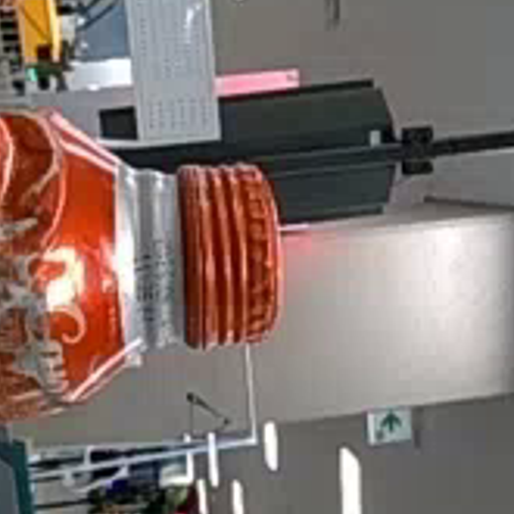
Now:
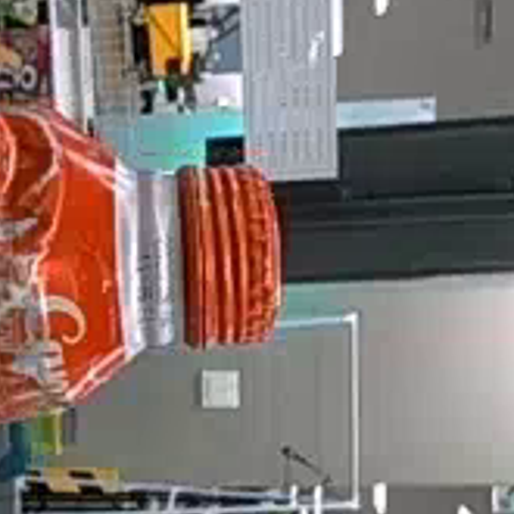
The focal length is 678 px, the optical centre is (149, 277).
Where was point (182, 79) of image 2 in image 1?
[53, 66]
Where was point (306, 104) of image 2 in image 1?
[189, 78]
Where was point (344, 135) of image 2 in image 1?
[223, 102]
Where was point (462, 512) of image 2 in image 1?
[343, 453]
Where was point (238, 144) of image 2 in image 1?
[129, 114]
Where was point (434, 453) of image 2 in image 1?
[317, 389]
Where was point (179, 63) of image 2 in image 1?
[49, 51]
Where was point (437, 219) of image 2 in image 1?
[306, 171]
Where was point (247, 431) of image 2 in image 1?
[154, 384]
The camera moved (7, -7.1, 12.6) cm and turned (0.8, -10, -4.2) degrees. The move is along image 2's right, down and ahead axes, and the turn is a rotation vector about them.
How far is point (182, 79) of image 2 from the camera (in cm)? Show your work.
Match in image 1: (53, 66)
Lens distortion: small
With the camera's turn undone = (53, 66) rotated by (-0.8, 10, 4.2) degrees = (187, 76)
Parallax in x = 187 - 182 = 5 px, too small to triangulate
Depth by eye: about 833.6 cm
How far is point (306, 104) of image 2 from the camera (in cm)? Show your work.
Match in image 1: (189, 78)
Lens distortion: small
With the camera's turn undone = (189, 78) rotated by (-0.8, 10, 4.2) degrees = (324, 91)
Parallax in x = 324 - 306 = 18 px
Pixels from centre = 324 - 149 = 175 px
Depth = (focal length * move right - pixels from centre * move ahead) / parallax = (678 * 7 - 175 * 12.6) / 18 = (4746 - 2205) / 18 = 2541 / 18 = 141.2 cm
